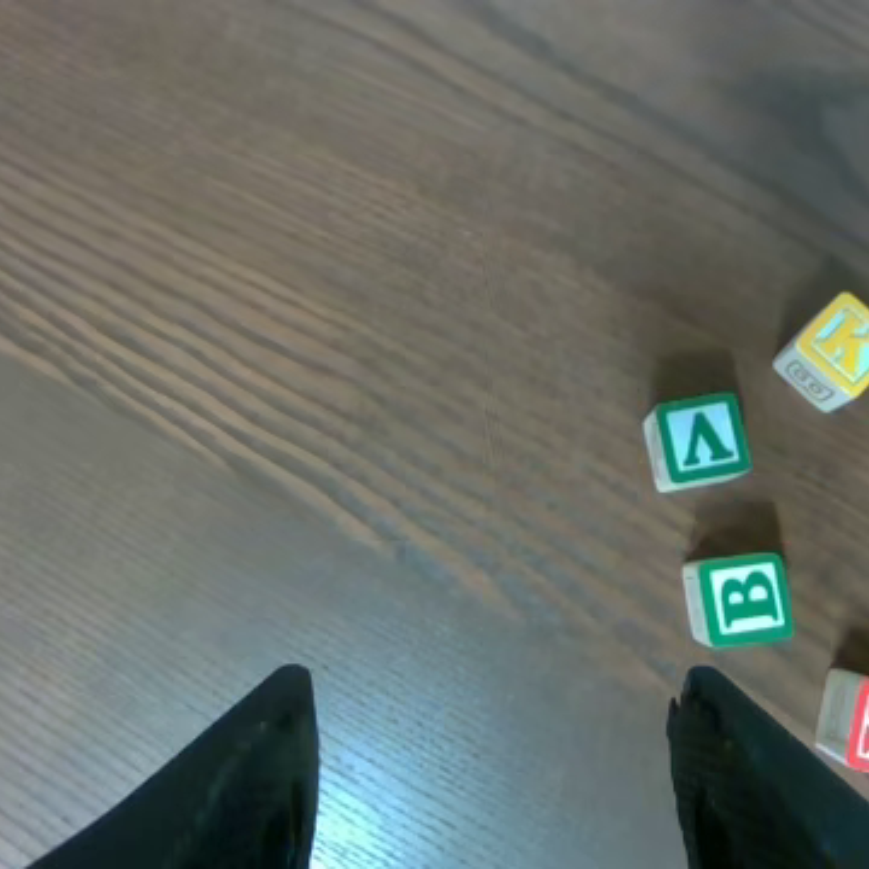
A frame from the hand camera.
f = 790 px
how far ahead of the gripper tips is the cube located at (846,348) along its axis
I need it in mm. 204
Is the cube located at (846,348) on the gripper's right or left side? right
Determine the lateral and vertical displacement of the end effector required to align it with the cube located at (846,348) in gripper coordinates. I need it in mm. right 132, down 26
